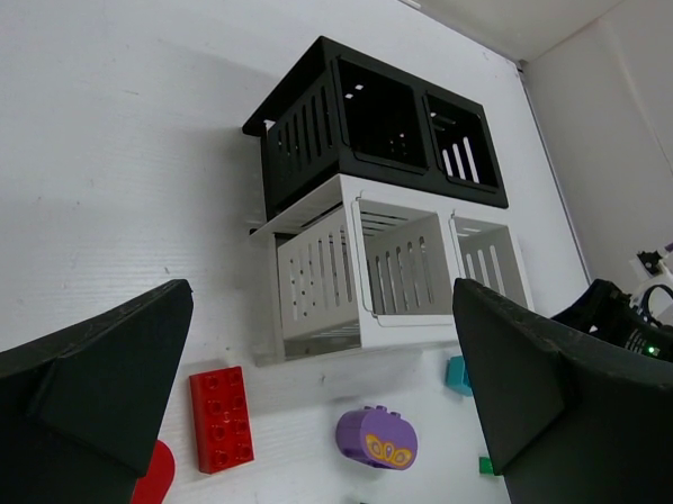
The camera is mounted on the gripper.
Input: What is the depth value of the red brick at 218,417, in mm? A rough figure will do.
Output: 291 millimeters
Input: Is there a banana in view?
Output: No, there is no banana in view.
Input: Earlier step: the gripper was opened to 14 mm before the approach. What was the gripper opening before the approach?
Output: 14 mm
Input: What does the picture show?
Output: A black and a white slotted bin stand side by side on a white surface, with several colourful toy bricks nearby and dark gripper fingers at the lower edges.
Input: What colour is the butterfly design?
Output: The butterfly design is yellow-orange.
